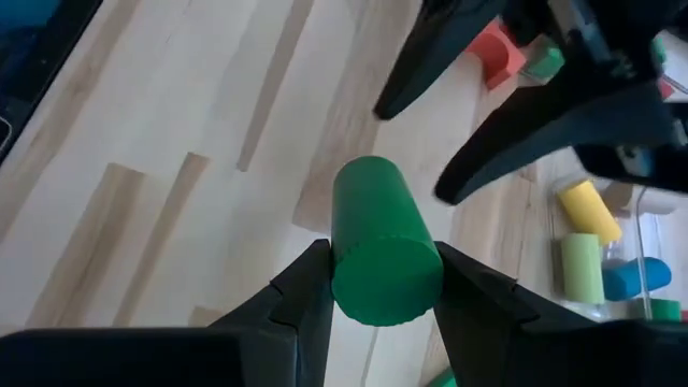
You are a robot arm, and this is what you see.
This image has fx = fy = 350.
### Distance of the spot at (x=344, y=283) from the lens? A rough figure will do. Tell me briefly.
The distance between the lens and the spot at (x=344, y=283) is 4 in.

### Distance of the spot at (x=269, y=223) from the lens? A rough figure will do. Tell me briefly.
The distance between the lens and the spot at (x=269, y=223) is 10 in.

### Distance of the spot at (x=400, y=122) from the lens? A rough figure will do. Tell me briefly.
The distance between the lens and the spot at (x=400, y=122) is 12 in.

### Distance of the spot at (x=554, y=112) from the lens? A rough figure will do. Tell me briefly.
The distance between the lens and the spot at (x=554, y=112) is 5 in.

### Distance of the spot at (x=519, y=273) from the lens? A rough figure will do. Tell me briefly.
The distance between the lens and the spot at (x=519, y=273) is 12 in.

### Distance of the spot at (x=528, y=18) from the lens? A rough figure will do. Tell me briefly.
The distance between the lens and the spot at (x=528, y=18) is 6 in.

